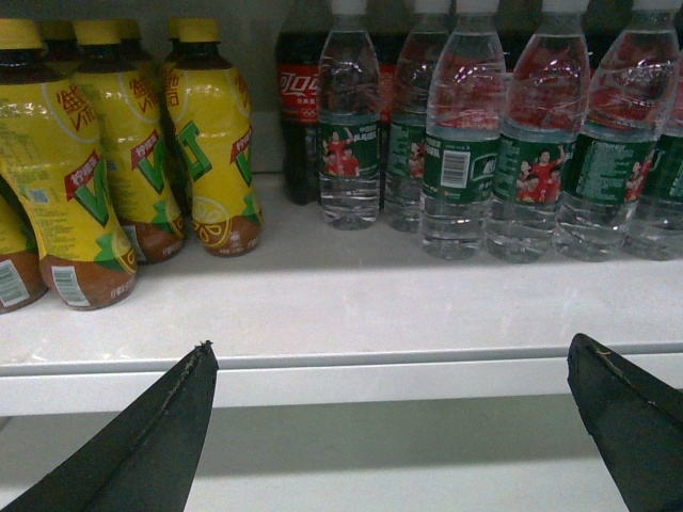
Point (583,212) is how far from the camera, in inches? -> 15.2
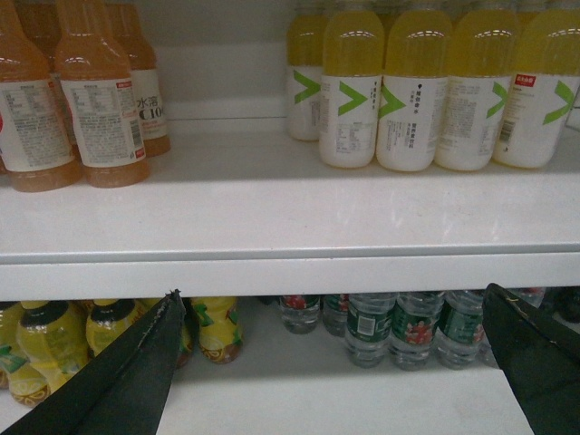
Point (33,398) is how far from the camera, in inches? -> 18.8
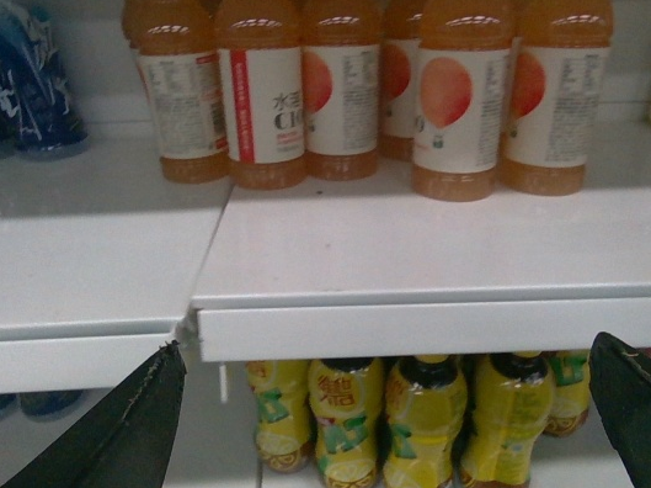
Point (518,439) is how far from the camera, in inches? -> 16.2
